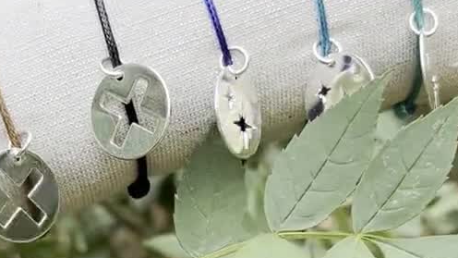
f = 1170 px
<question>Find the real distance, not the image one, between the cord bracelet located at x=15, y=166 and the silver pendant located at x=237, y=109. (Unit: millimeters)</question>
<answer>roughly 43 mm</answer>
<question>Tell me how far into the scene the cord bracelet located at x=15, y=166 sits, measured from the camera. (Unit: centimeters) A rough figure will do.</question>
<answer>roughly 22 cm</answer>
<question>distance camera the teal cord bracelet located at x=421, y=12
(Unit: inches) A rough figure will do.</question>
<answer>roughly 9 in</answer>
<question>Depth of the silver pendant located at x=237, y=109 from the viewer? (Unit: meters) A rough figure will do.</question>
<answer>roughly 0.22 m</answer>
